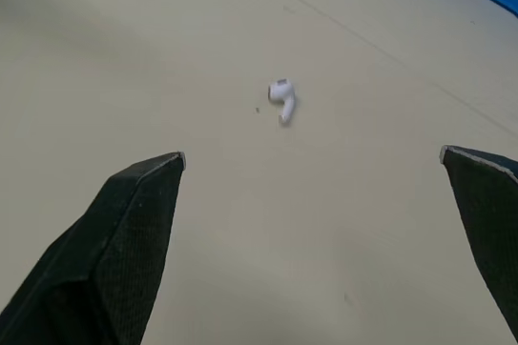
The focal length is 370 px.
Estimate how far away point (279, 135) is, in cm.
23.6
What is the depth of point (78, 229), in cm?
6.3
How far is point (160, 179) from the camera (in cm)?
8.5
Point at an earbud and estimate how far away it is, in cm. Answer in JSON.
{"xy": [279, 90], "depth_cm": 24.6}
